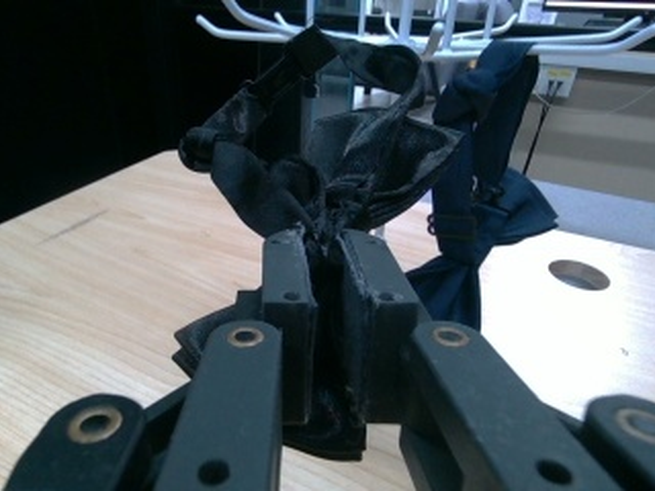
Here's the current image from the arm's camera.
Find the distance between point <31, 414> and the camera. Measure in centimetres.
Close to 25.6 centimetres.
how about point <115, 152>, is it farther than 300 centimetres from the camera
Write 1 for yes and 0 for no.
0
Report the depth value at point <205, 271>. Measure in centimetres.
39.5 centimetres or so.
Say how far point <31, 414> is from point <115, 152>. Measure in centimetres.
Straight line: 128.9 centimetres.
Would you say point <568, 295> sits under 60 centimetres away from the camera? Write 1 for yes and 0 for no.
1
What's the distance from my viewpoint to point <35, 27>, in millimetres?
Estimated at 1050 millimetres.
